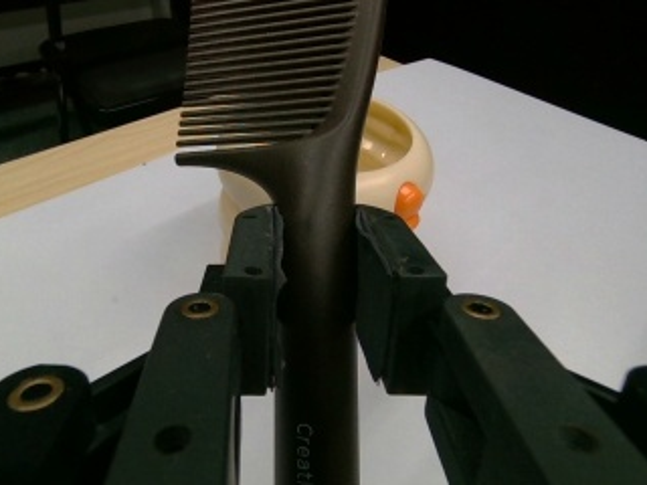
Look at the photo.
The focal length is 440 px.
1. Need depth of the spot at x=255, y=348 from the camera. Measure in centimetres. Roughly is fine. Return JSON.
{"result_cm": 8}
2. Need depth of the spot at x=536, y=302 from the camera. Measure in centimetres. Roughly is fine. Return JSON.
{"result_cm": 28}
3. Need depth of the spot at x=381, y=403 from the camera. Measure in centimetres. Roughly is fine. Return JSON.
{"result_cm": 21}
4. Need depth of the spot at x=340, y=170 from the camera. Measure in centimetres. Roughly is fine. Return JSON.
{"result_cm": 9}
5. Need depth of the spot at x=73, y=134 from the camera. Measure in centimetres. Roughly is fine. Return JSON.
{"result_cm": 124}
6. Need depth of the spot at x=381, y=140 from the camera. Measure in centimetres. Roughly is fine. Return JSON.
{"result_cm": 24}
